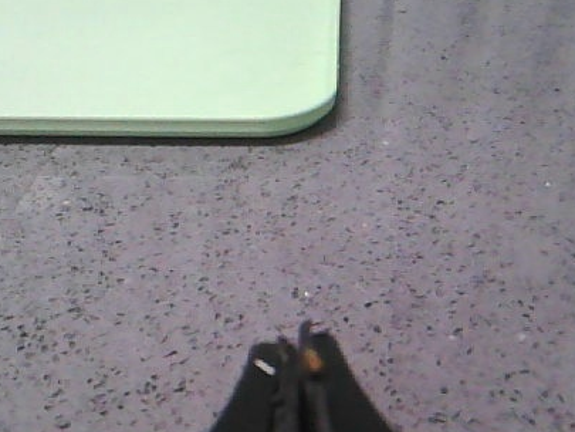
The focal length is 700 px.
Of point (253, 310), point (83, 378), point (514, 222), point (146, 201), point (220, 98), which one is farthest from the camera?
point (220, 98)

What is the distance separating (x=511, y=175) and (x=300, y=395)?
0.209 m

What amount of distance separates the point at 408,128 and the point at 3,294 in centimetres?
18.4

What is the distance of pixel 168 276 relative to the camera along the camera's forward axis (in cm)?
23.4

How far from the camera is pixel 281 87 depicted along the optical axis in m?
0.354

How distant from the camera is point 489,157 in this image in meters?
0.293

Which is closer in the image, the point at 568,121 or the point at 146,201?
the point at 146,201

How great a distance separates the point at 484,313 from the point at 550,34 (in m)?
0.257

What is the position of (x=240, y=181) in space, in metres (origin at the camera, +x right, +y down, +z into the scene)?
(-0.019, -0.014, 0.284)

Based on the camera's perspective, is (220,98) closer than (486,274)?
No

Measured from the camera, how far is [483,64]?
14.84 inches

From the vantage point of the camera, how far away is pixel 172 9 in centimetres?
46.6

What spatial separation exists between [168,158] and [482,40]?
21.1 cm

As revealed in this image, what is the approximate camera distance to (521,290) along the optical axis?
22.2cm

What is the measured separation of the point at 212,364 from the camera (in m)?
0.200

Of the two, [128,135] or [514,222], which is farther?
[128,135]

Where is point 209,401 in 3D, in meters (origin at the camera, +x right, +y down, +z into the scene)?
(-0.021, 0.050, 0.189)

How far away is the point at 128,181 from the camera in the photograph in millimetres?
287

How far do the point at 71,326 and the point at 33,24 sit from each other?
0.290m

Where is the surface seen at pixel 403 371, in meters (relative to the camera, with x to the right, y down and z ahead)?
(0.032, 0.043, 0.195)

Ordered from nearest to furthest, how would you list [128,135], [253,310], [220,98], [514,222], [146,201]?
[253,310] < [514,222] < [146,201] < [128,135] < [220,98]

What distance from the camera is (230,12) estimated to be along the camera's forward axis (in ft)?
1.509

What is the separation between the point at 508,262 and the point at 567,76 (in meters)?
0.168
